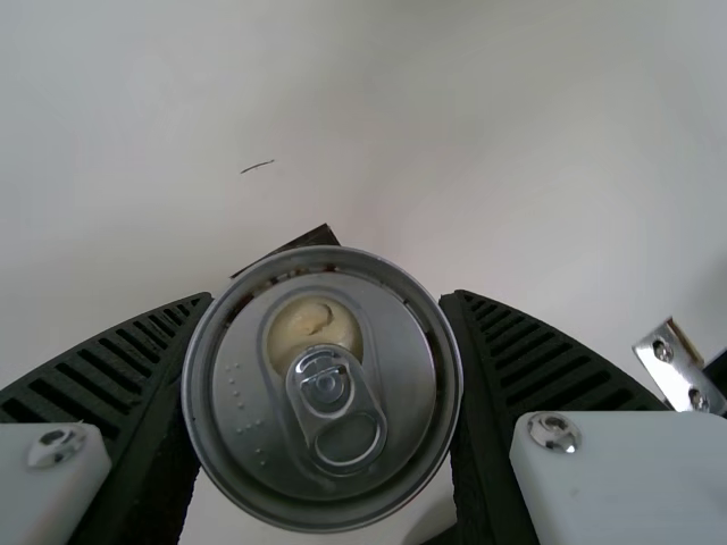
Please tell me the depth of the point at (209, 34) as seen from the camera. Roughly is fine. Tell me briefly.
From the lens, the point at (209, 34) is about 31 cm away.

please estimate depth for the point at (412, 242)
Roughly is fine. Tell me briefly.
The z-distance from the camera to the point at (412, 242) is 29 cm.

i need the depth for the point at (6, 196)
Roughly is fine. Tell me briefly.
Seen from the camera, the point at (6, 196) lies at a depth of 27 cm.

